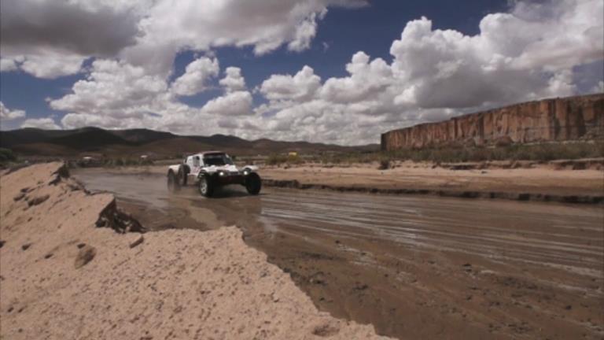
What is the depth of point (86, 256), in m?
5.45
